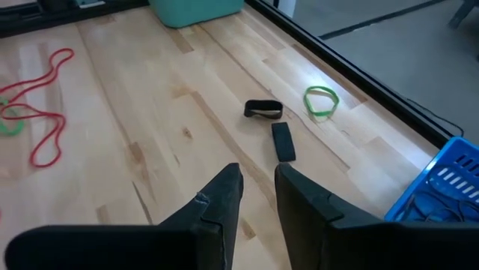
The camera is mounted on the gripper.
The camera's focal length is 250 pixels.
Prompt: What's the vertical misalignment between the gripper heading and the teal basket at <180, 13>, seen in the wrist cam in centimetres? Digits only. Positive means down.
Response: -10.3

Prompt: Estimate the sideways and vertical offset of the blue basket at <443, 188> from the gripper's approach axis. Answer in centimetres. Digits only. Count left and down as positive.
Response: -22.9, 10.4

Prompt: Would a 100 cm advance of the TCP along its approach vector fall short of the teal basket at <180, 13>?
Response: No

